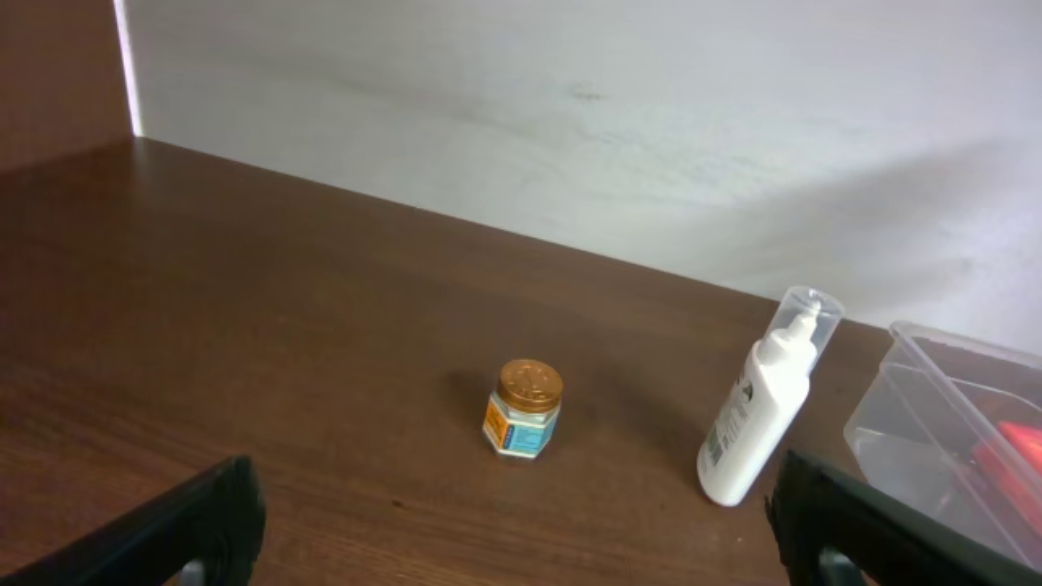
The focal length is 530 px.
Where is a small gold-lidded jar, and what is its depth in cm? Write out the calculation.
Location: (523, 412)
Endpoints: (510, 455), (536, 362)
Size in pixels = √((536 - 510)² + (455 - 362)²) = 97 px
Physical size ≈ 5.8 cm
Distance = focal length × physical size / size in pixels = 530 × 5.8 / 97 = 31.7 cm
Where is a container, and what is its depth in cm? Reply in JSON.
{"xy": [941, 432], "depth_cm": 30.9}
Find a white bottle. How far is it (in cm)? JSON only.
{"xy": [769, 393], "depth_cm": 28.1}
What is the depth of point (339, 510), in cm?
26.9
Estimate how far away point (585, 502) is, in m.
0.307
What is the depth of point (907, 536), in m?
0.065
